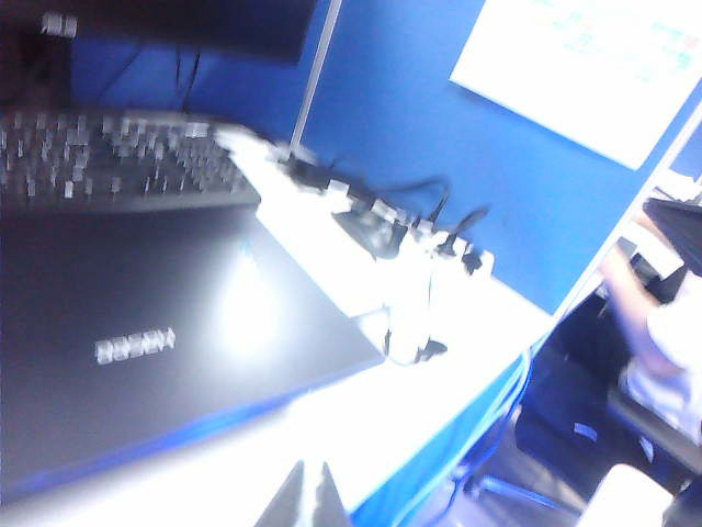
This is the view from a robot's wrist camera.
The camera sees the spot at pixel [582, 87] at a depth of 65.2 cm.
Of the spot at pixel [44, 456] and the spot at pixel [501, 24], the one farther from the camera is the spot at pixel [501, 24].
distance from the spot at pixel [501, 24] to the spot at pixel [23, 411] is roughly 70.7 cm
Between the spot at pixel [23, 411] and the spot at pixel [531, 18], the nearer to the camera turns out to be the spot at pixel [23, 411].
